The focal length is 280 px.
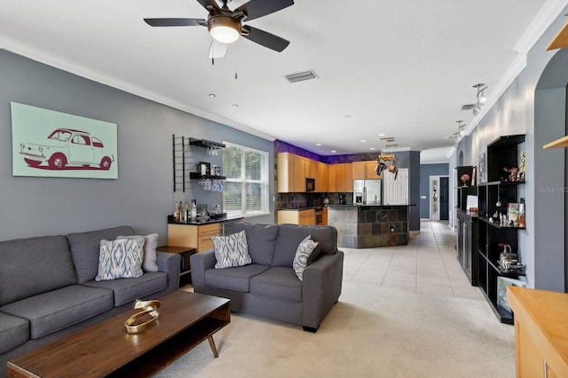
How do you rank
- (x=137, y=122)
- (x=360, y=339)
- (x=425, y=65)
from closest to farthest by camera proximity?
(x=360, y=339)
(x=425, y=65)
(x=137, y=122)

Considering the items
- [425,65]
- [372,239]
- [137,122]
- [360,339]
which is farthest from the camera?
[372,239]

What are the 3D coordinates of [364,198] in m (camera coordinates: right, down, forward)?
(2.64, 0.33, 9.30)

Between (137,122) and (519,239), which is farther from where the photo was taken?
(137,122)

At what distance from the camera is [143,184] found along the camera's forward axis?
3.94 m

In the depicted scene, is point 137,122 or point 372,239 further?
point 372,239

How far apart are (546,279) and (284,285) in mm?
2235

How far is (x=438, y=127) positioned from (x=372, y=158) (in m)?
3.61

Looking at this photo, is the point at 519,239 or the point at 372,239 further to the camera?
the point at 372,239

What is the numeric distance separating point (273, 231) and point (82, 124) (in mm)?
2509

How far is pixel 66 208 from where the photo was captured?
305 centimetres

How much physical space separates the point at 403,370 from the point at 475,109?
3.52m

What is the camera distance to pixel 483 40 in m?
2.62

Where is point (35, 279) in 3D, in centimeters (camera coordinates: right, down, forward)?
(-219, 80, 247)

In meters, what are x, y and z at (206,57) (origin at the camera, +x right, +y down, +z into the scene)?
(-0.81, -1.36, 2.93)

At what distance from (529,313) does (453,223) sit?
9.40 metres

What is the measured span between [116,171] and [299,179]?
5.04 meters

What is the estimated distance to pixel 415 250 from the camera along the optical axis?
6.27m

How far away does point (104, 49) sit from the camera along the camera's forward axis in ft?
9.10

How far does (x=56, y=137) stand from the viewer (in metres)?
2.95

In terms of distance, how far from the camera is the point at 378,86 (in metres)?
3.74

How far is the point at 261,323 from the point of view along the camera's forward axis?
2.83 metres

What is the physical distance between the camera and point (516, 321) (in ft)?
5.16
